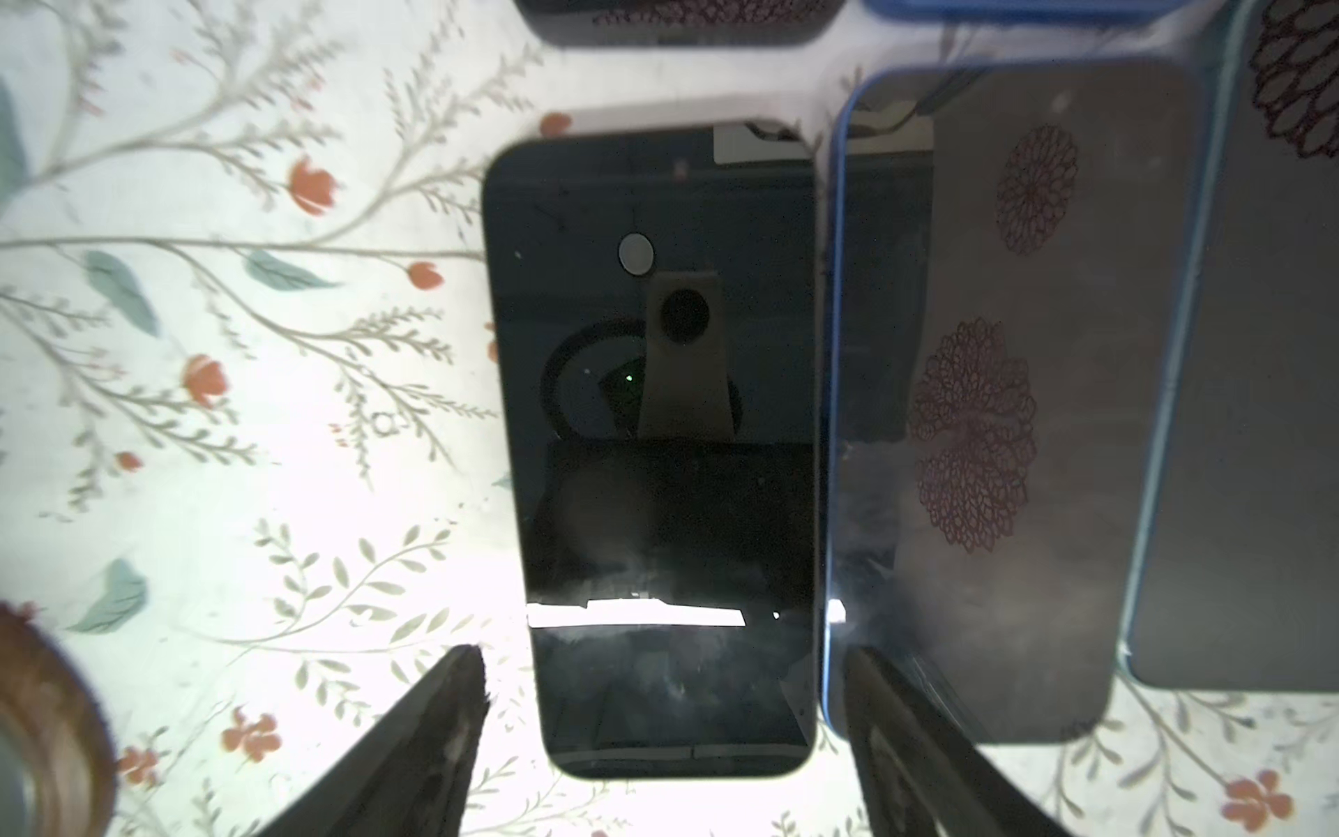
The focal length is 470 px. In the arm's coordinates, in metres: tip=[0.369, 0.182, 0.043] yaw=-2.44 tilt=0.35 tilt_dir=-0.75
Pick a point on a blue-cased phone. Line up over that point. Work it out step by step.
Blue-cased phone: pixel (999, 406)
Where the gripper would land: (669, 623)
Error right in the image: about 0.075 m
Error up in the image: about 0.050 m
Image right, in the arm's axes = (cos(yaw), sin(yaw)) = (cos(-2.44), sin(-2.44)) = (-0.764, -0.645)
Image up, in the arm's axes = (-sin(yaw), cos(yaw)) = (0.645, -0.764)
Move = error right * image right + error up * image up = 0.075 * (-0.764, -0.645) + 0.050 * (0.645, -0.764) = (-0.025, -0.087) m
Target = tip + move = (0.369, 0.182) + (-0.025, -0.087) = (0.344, 0.095) m
Length of the move = sqrt((-0.025)^2 + (-0.087)^2) = 0.091 m
Lined up before moving (within 0.02 m)? 0.091 >= 0.02, so no
